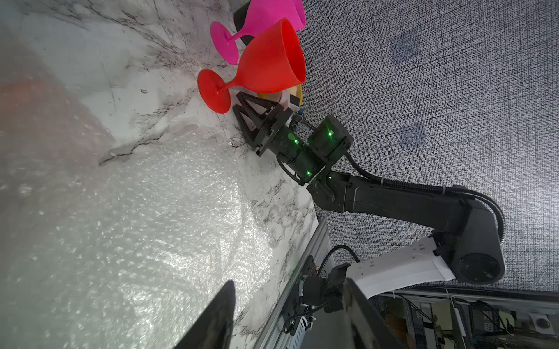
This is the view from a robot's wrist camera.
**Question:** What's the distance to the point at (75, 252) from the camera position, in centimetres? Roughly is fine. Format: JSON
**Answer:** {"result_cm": 17}

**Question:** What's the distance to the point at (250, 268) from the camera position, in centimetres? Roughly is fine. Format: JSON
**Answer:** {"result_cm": 34}

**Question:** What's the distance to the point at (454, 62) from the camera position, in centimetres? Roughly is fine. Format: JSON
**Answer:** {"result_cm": 50}

